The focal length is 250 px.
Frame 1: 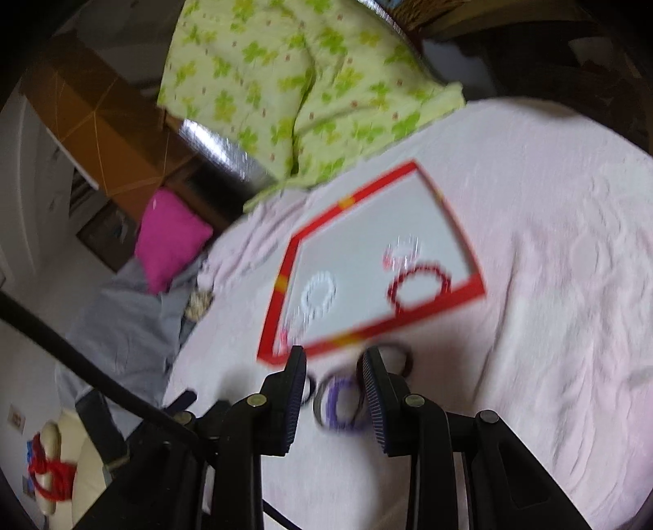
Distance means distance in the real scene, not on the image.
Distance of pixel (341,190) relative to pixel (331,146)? 28.4 centimeters
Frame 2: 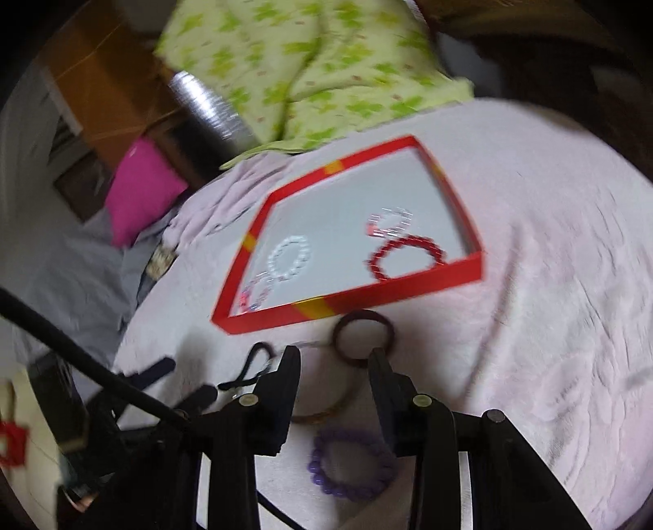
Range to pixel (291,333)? 22.6 centimeters
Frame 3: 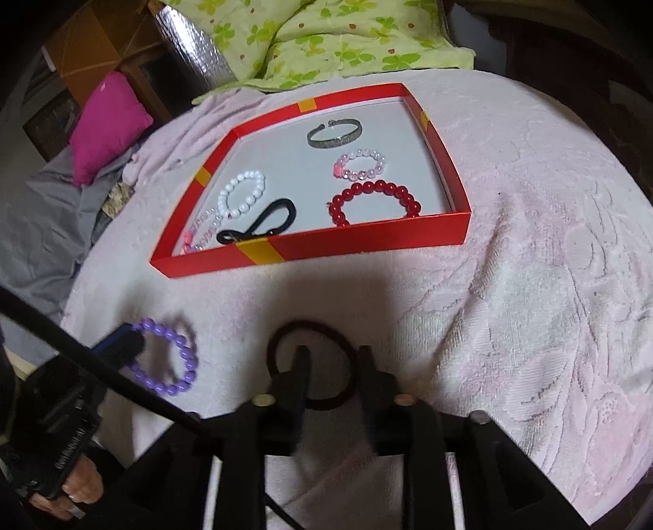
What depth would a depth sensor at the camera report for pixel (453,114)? 22.9 centimeters
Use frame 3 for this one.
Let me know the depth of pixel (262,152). 27.7 centimeters
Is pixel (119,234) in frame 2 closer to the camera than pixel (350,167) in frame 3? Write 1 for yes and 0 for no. 0
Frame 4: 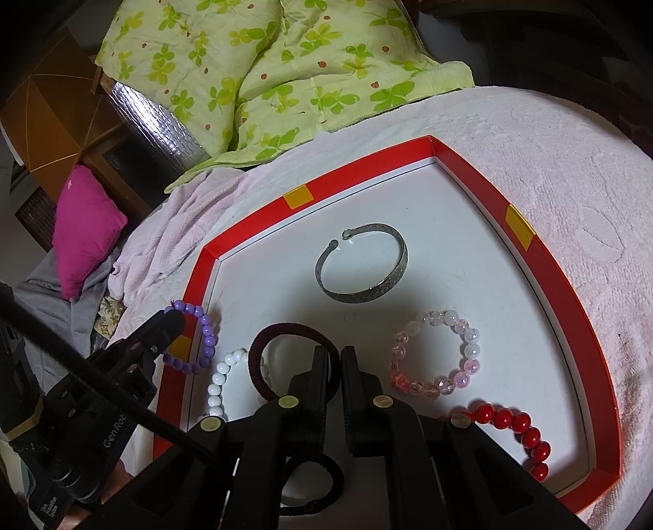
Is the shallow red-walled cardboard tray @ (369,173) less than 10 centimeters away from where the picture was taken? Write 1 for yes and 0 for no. 0
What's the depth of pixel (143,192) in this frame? 67.1 centimeters
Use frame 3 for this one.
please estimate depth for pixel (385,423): 7.1 centimeters
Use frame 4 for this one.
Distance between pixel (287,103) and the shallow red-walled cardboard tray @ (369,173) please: 46.7 centimeters
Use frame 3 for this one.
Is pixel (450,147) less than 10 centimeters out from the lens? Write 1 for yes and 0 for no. 0
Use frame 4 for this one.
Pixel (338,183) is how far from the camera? 21.6 centimeters
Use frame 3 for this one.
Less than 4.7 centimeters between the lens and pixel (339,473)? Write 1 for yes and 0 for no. 0
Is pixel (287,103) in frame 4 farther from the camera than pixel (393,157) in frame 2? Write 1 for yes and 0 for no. 1
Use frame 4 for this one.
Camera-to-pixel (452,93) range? 30.7 centimeters
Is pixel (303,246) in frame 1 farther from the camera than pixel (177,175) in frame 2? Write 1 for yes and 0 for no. 0
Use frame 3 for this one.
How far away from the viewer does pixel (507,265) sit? 12.8 centimeters
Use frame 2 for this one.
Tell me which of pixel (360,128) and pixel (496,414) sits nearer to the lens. Pixel (496,414)
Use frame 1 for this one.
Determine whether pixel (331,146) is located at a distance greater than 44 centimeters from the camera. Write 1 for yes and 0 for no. 1
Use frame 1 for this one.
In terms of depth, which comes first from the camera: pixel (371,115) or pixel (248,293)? Pixel (248,293)
